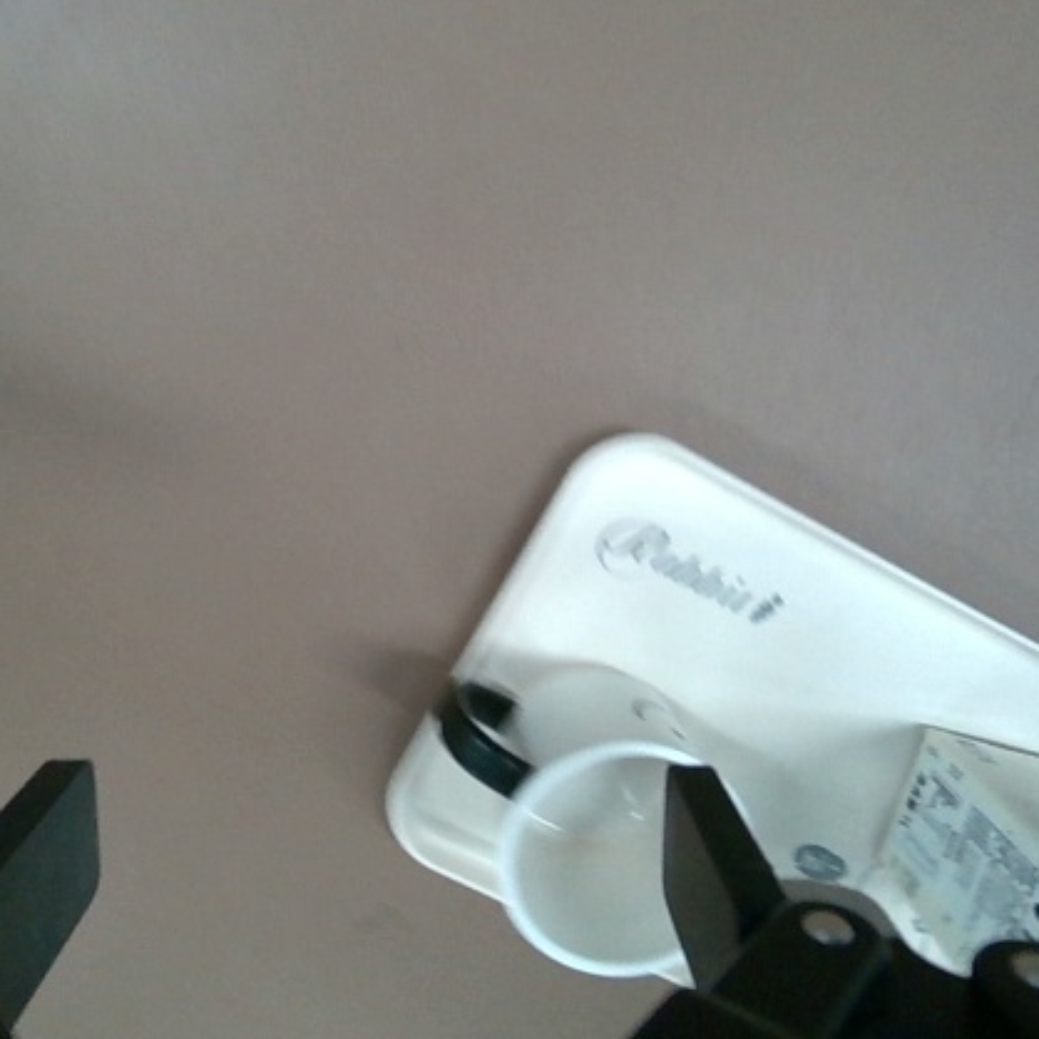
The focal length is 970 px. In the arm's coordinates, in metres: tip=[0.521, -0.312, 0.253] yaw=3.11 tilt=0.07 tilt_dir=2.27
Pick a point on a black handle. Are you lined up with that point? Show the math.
Black handle: pixel (473, 709)
Going straight down, the gripper lands at: (390, 516)
Offset right in the picture ≈ 0.032 m
Offset up in the picture ≈ -0.077 m
Picture right, in the arm's axes = (cos(yaw), sin(yaw)) = (cos(3.11), sin(3.11)) = (-1.000, 0.032)
Picture up, in the arm's axes = (-sin(yaw), cos(yaw)) = (-0.032, -1.000)
Move = offset right × picture right + offset up × picture up = 0.032 × (-1.000, 0.032) + (-0.077) × (-0.032, -1.000) = (-0.030, 0.078) m
New position = tip + move = (0.521, -0.312) + (-0.030, 0.078) = (0.491, -0.234) m
Distance to move = √((-0.030)² + 0.078²) = 0.084 m
Lined up (within 0.02 m)? 0.084 ≥ 0.02, so no
